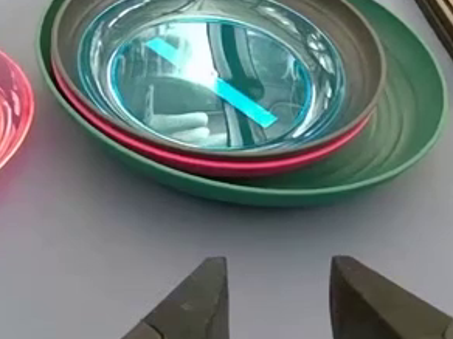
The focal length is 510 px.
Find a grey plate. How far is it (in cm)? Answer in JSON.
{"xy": [342, 10], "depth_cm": 34.7}
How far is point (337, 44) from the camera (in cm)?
33.3
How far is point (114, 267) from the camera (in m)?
0.250
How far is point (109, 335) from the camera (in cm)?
22.7
